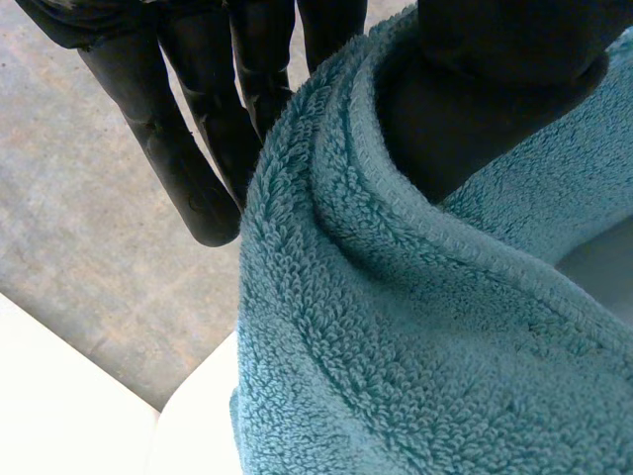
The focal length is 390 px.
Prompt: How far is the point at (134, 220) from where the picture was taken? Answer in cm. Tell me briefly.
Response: The distance between the lens and the point at (134, 220) is 57.4 centimetres.

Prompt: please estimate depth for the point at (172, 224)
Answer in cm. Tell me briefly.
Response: The camera sees the point at (172, 224) at a depth of 58.8 centimetres.

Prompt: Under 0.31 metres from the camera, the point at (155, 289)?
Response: Nope

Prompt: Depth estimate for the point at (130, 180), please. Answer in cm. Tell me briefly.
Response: The point at (130, 180) lies at roughly 56.6 centimetres from the camera.

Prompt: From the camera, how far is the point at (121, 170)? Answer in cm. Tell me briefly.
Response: The depth of the point at (121, 170) is 56.1 centimetres.

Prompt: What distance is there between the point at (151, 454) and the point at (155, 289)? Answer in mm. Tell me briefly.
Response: The real-world distance between the point at (151, 454) and the point at (155, 289) is approximately 227 millimetres.

